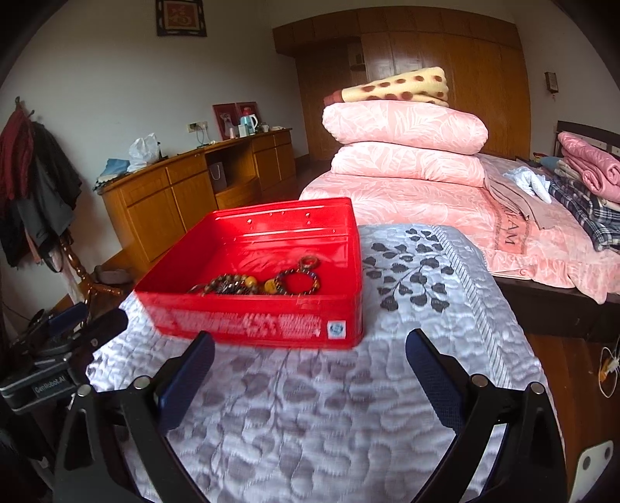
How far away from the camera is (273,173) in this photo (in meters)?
2.478

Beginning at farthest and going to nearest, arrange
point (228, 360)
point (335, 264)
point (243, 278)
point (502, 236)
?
point (502, 236) > point (335, 264) > point (243, 278) > point (228, 360)

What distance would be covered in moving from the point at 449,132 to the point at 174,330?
0.938m

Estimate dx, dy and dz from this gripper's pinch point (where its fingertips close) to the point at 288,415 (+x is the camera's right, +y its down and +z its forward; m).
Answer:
(-0.019, 0.084, 0.032)

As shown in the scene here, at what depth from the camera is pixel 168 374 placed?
0.236ft

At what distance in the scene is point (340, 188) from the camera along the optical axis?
0.811m

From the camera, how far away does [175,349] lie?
226 millimetres

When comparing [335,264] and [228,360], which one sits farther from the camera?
[335,264]

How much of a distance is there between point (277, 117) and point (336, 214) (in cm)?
338.9

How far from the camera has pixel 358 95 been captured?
0.764m

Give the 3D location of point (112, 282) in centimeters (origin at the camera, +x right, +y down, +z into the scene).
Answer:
(-132.9, 12.7, 118.8)

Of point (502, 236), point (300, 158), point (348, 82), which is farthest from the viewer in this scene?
point (300, 158)

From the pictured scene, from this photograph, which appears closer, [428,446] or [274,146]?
[428,446]

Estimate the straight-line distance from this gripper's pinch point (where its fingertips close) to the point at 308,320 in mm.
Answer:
63

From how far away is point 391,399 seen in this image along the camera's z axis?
6.29 inches

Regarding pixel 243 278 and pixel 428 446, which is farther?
pixel 243 278

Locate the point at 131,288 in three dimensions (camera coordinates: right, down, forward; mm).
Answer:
(-1187, 167, 1258)

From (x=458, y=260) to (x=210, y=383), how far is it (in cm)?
34.3

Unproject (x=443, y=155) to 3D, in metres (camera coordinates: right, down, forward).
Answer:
(0.497, -0.403, 0.720)

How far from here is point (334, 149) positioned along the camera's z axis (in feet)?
11.978

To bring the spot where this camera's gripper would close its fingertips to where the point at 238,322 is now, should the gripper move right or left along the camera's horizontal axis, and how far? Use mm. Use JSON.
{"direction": "left", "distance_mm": 66}

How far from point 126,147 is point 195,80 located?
1064 mm

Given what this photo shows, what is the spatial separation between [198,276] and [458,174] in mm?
888

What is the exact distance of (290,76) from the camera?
303.3 centimetres

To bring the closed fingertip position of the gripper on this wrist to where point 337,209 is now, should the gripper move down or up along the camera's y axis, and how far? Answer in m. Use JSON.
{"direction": "up", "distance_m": 0.123}

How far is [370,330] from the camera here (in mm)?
225

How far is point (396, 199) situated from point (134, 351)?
75.5 cm
